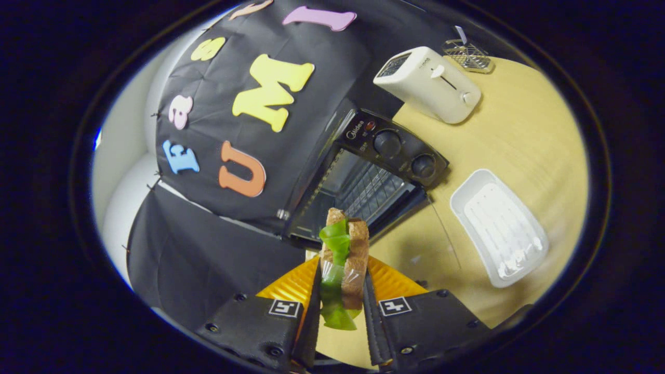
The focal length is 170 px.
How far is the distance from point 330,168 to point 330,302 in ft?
0.627

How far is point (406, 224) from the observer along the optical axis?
0.293 metres

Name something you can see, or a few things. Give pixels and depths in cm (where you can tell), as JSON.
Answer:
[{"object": "table", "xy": [530, 134]}, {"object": "small wire rack", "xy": [467, 55]}, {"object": "open oven", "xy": [363, 182]}, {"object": "brown-bread sandwich", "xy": [356, 250], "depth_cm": 10.9}, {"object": "white tray", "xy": [499, 228]}, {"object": "white toaster", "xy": [431, 83], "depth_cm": 17.8}]

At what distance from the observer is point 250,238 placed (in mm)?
927

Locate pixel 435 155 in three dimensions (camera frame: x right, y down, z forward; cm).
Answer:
(15.1, -6.0, 21.5)

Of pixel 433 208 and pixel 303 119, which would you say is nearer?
pixel 433 208

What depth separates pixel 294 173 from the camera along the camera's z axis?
2.602 ft

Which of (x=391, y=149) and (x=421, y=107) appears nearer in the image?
(x=391, y=149)

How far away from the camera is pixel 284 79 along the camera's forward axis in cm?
50.0

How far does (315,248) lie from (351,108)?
1.159 ft

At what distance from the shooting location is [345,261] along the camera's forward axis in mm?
105

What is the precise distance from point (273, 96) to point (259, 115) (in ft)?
0.383

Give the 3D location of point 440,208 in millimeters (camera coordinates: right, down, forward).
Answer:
(173, 32, 234)

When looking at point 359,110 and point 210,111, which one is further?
point 210,111

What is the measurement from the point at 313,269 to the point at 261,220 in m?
1.046

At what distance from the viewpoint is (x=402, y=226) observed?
0.985ft

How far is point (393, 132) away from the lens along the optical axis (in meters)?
0.193

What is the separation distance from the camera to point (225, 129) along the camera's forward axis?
629mm
